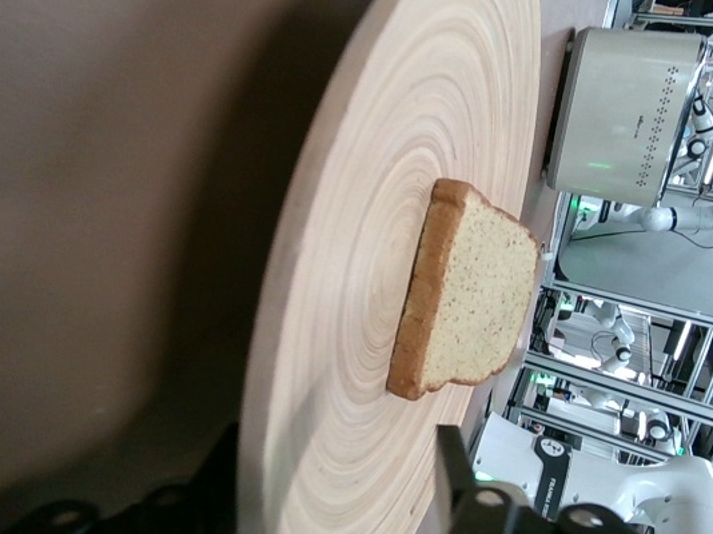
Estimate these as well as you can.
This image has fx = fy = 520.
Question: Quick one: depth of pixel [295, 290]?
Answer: ~0.109 meters.

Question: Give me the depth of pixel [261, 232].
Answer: ~0.164 meters.

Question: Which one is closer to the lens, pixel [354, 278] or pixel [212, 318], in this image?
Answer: Pixel [212, 318].

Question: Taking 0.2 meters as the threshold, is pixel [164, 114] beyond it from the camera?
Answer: No.

